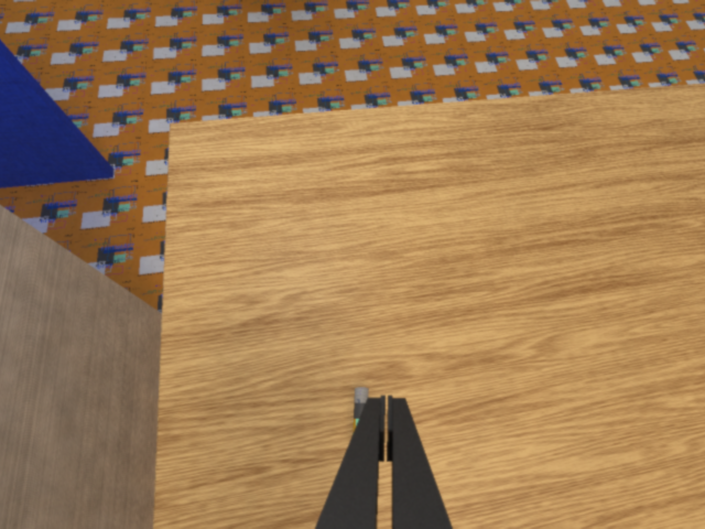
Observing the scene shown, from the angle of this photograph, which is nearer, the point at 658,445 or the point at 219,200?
the point at 658,445

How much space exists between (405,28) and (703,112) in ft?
5.38

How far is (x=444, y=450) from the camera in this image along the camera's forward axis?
40.4cm

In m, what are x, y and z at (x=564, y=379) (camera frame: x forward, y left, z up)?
(0.428, -0.231, -0.125)

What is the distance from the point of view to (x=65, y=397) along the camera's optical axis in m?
0.79

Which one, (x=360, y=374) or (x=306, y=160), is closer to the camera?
(x=360, y=374)

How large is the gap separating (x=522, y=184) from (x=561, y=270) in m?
0.13

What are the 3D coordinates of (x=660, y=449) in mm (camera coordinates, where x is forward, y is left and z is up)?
(399, -319, -191)

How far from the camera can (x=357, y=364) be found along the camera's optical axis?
43.9cm

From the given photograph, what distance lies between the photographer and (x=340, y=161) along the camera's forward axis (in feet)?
1.78

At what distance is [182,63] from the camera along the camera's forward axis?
5.998 feet

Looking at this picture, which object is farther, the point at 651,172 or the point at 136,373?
the point at 136,373

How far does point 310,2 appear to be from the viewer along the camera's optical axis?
6.538 feet

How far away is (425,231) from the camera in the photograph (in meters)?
0.50

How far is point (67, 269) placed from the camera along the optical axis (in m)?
0.85

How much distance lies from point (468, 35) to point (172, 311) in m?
1.99

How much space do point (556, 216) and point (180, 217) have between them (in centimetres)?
46.6
